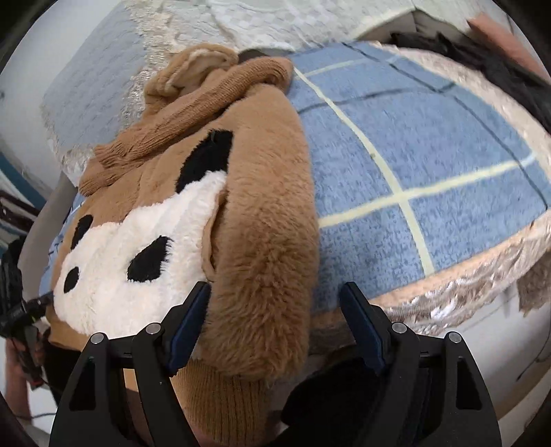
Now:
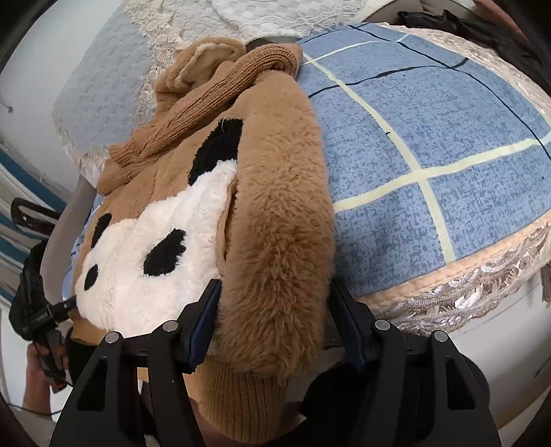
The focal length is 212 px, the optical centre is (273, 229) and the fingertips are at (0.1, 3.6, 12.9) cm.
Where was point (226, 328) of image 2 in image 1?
[215, 332]
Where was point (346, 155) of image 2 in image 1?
[331, 174]
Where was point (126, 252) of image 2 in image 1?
[109, 256]
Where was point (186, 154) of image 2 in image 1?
[173, 161]
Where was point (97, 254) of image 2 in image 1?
[78, 256]
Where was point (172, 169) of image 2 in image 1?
[158, 174]
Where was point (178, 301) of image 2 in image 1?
[163, 307]
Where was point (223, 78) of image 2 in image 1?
[214, 87]
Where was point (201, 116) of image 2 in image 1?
[190, 123]
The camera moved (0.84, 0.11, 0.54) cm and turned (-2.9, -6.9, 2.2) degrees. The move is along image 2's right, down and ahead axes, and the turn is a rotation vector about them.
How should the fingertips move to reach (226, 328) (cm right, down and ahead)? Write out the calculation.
Match in image 1: (215, 332)
Lens distortion: too large to triangulate
Depth ≈ 9.0 cm
Right of the camera ≈ -2.2 cm
Down from the camera ≈ 4.6 cm
From the fingertips = (right, down, depth) - fingertips = (-2.2, 4.6, 9.0) - (0.1, 3.6, 12.9) = (-2.3, 1.0, -3.9) cm
Between the fingers? maybe
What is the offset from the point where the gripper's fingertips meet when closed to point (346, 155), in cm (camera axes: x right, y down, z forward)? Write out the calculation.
Match in image 1: (331, 174)
Lens distortion: too large to triangulate
Depth ≈ 13.6 cm
Right of the camera ≈ 5.1 cm
Down from the camera ≈ -5.2 cm
From the fingertips = (right, down, depth) - fingertips = (5.1, -5.2, 13.6) - (0.1, 3.6, 12.9) = (5.0, -8.8, 0.7) cm
Between the fingers? no
